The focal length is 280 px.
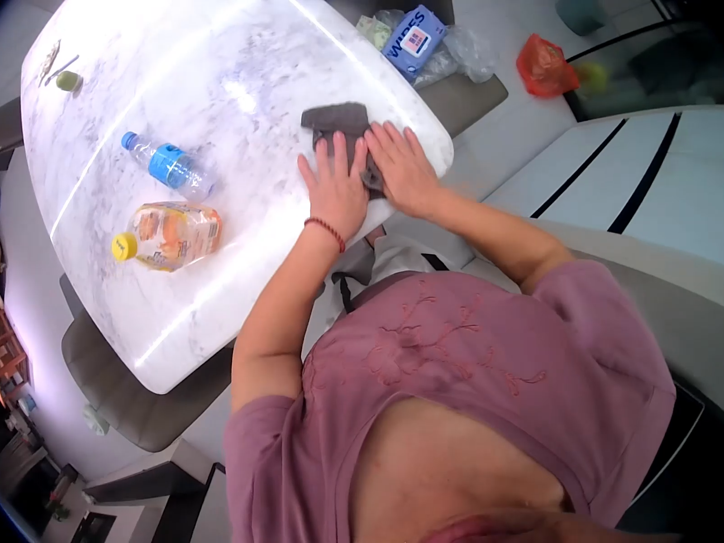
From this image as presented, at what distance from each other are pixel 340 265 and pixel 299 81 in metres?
0.908

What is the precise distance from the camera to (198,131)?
372 mm

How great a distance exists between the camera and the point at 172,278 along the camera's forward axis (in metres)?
0.427

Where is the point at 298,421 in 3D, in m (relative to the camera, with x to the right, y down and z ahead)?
(-0.056, 0.134, 0.219)

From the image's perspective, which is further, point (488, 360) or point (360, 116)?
point (360, 116)

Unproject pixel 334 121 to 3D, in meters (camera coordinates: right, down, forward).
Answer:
(-0.040, -0.219, 0.363)

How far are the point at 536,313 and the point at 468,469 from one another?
0.137m

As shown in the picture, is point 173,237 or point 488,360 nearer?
point 488,360

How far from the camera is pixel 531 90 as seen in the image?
1038 millimetres

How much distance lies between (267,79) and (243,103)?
0.056 m

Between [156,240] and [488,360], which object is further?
[156,240]

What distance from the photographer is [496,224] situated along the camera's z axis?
0.332 m

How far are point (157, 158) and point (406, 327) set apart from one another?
0.423m

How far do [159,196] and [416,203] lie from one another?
1.461 ft

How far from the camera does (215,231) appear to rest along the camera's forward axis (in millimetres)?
376

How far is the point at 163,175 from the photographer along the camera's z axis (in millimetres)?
327

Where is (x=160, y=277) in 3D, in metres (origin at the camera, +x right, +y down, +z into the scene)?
(-0.378, 0.014, 0.424)

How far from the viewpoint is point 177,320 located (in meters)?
0.450

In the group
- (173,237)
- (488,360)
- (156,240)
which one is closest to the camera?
(488,360)

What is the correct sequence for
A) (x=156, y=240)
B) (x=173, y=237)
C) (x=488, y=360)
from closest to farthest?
1. (x=488, y=360)
2. (x=156, y=240)
3. (x=173, y=237)

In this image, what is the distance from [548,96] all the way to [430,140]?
4.491ft

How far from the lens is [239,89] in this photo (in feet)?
1.175

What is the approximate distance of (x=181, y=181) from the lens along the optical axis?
33.6 centimetres
